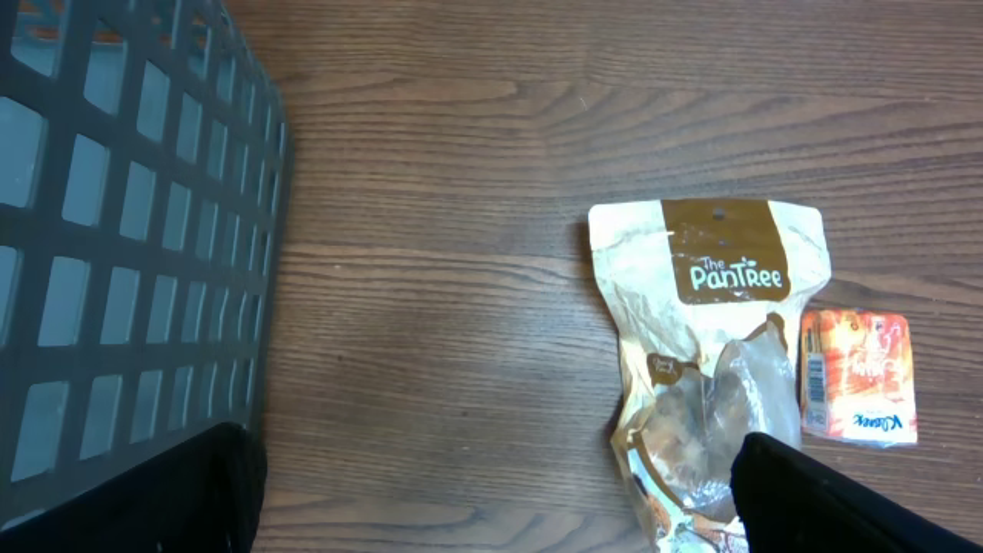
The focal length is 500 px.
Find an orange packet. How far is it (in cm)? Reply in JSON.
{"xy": [857, 369], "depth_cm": 29.0}
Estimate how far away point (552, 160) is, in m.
0.339
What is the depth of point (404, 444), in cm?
32.0
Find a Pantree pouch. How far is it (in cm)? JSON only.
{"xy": [711, 266], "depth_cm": 28.1}
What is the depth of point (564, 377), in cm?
32.2
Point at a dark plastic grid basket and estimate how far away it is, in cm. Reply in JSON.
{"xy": [148, 145], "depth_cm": 17.5}
